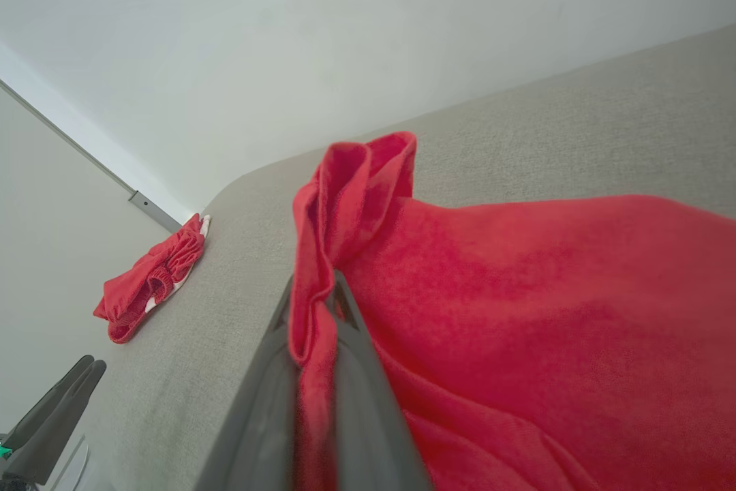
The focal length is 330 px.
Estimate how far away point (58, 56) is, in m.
0.807
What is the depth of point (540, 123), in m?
0.255
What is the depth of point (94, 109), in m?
0.925
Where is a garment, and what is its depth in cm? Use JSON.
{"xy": [148, 284], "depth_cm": 44.7}
